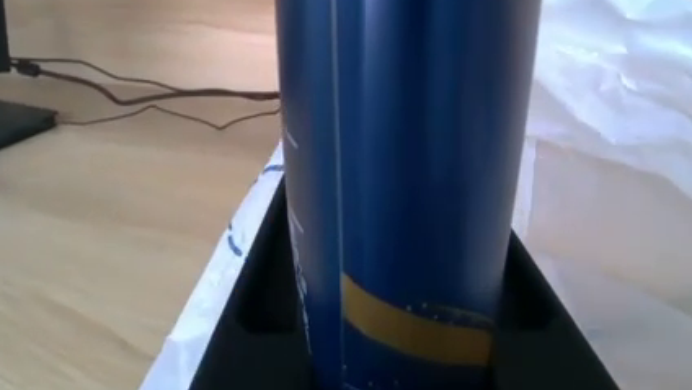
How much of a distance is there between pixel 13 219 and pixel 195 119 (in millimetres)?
213

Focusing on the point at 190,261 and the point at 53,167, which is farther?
the point at 53,167

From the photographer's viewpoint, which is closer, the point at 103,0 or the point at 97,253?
the point at 97,253

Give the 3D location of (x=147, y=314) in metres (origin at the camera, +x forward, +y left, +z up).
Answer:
(0.312, 0.116, -0.070)

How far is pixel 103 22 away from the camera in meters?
0.670

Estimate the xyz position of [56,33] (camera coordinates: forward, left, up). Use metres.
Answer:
(0.720, 0.397, 0.222)

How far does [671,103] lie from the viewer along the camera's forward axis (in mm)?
215

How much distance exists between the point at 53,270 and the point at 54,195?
12.5 centimetres

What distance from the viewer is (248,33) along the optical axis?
0.586 m

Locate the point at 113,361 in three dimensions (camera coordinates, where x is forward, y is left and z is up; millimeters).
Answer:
(280, 123, -88)

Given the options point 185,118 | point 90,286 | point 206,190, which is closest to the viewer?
point 90,286

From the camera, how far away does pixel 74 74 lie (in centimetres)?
75.2

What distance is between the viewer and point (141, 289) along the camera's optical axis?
0.332 m

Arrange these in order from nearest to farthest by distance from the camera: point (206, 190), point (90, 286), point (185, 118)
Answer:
point (90, 286)
point (206, 190)
point (185, 118)

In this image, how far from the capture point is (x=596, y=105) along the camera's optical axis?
0.229 m

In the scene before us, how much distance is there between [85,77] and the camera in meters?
0.745

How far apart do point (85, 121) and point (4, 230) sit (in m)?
0.231

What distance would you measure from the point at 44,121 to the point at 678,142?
61.6 centimetres

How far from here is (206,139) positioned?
532mm

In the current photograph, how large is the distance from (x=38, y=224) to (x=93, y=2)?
14.41 inches

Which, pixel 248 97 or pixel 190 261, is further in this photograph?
pixel 248 97

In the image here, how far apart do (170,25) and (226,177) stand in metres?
0.271

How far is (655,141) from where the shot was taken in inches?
8.78
